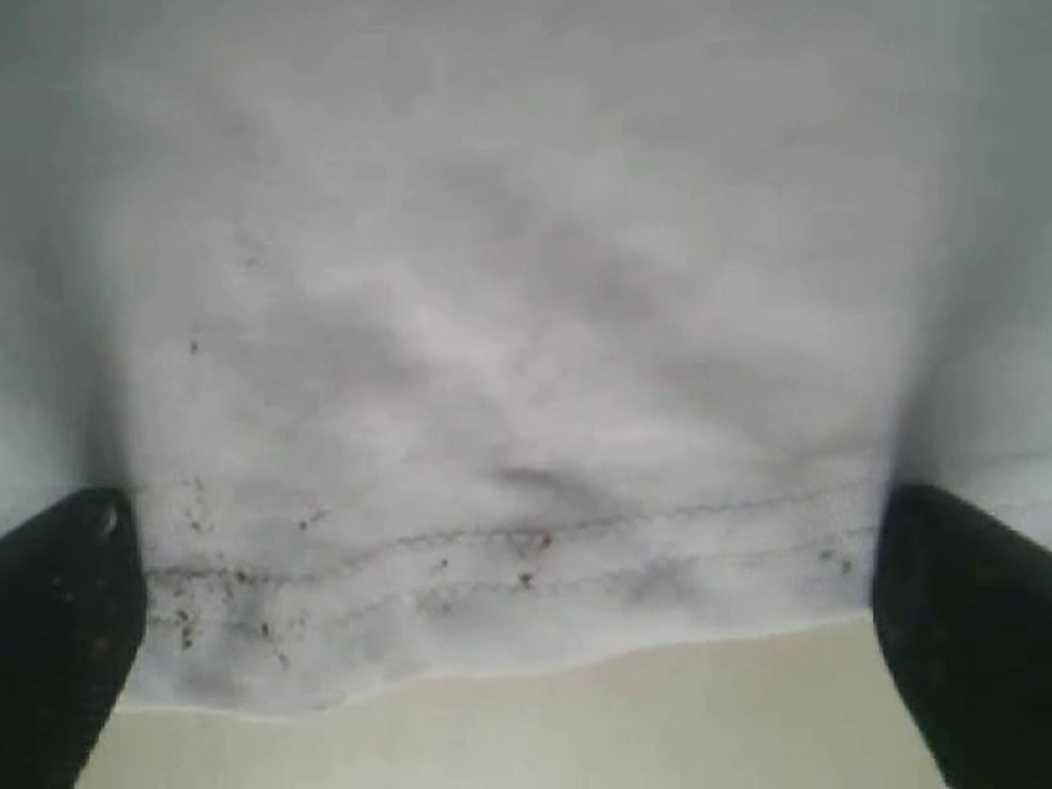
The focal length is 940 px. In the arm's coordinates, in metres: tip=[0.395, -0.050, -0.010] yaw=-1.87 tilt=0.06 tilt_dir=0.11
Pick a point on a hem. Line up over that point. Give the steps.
Hem: pixel (508, 580)
Going straight down, the gripper lands at: (517, 548)
Offset right in the picture ≈ -0.002 m
Offset up in the picture ≈ -0.005 m
Picture right, in the arm's axes = (cos(yaw), sin(yaw)) = (cos(-1.87), sin(-1.87)) = (-0.295, -0.956)
Picture up, in the arm's axes = (-sin(yaw), cos(yaw)) = (0.956, -0.295)
Move = offset right * picture right + offset up * picture up = -0.002 * (-0.295, -0.956) + (-0.005) * (0.956, -0.295) = (-0.004, 0.003) m
Target = tip + move = (0.395, -0.050) + (-0.004, 0.003) = (0.391, -0.047) m
Length of the move = sqrt((-0.004)^2 + 0.003^2) = 0.005 m
Already lined up (within 0.02 m)? 0.005 < 0.02, so yes
